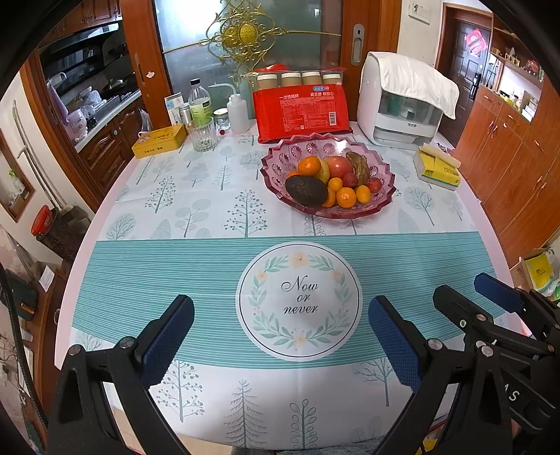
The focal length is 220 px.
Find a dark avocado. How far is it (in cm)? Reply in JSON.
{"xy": [308, 191], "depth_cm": 35.7}
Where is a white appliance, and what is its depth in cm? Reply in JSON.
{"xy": [399, 120], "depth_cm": 47.1}
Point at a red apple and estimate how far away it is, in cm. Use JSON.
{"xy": [339, 165], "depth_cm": 42.0}
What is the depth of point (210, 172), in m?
0.513
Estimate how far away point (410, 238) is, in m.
0.383
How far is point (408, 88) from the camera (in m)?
0.379
